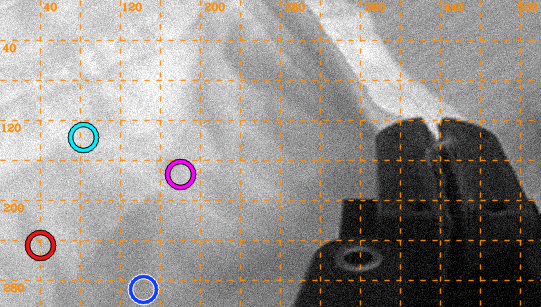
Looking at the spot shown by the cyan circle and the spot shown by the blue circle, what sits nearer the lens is the spot shown by the blue circle.
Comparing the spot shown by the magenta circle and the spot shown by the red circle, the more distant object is the spot shown by the magenta circle.
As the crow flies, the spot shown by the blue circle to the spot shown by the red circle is 0.026 metres.
